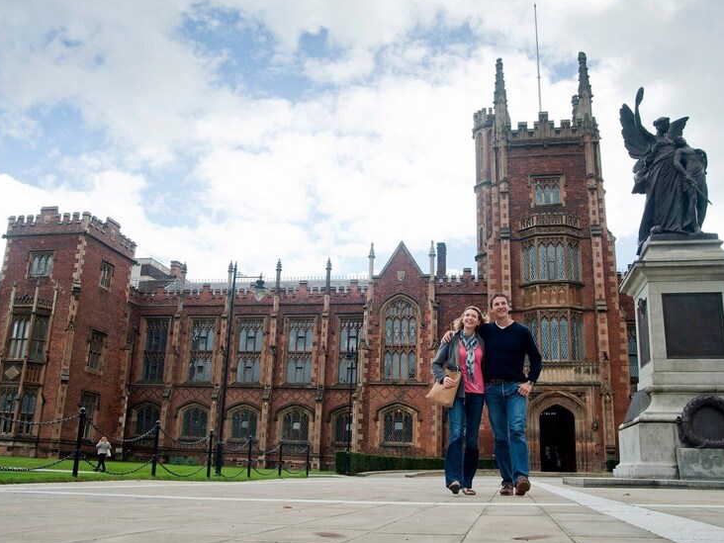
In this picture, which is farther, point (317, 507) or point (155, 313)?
point (155, 313)

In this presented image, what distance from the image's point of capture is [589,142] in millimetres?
34404

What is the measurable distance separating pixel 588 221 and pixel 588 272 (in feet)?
8.96

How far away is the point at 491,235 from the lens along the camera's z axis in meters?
34.4

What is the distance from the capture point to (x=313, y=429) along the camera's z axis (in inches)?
1424

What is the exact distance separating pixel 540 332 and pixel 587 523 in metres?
28.3

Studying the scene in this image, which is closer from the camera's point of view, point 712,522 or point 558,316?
point 712,522

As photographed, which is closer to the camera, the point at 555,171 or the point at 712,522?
the point at 712,522

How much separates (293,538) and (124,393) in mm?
37452

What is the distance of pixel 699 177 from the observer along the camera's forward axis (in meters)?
12.6

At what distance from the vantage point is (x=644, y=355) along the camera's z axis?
1235cm

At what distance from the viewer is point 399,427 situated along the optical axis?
1335 inches

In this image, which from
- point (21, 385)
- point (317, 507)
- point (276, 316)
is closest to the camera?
point (317, 507)

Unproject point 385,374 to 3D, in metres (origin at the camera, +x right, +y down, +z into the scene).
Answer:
(1.22, 5.40, 34.84)

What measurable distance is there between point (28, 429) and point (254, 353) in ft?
41.1

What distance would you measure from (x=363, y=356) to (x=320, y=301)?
18.7 ft

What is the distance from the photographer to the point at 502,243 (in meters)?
33.1

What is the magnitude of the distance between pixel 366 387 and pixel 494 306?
27603 millimetres

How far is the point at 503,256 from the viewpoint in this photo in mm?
32989

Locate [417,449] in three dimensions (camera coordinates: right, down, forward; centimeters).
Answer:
(278, 886, 3307)

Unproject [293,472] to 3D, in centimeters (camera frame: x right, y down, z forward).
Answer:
(-289, 843, 2785)

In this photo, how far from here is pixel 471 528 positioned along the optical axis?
3.73 metres

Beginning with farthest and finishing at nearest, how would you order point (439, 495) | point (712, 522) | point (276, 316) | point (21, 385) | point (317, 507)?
point (276, 316)
point (21, 385)
point (439, 495)
point (317, 507)
point (712, 522)
